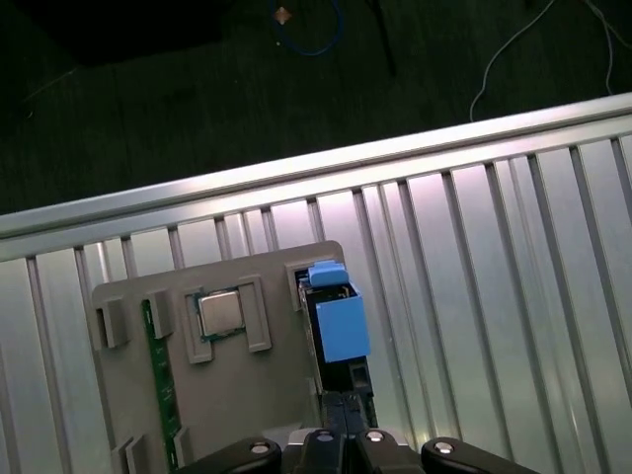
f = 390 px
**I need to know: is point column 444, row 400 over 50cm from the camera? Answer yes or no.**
No.

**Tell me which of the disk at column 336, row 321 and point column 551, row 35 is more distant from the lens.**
Point column 551, row 35.

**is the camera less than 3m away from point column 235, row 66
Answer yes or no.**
Yes.

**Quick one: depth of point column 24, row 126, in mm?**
~1136mm.

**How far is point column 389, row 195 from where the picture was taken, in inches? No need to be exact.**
~13in.

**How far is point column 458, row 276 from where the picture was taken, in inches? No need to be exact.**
~13in.

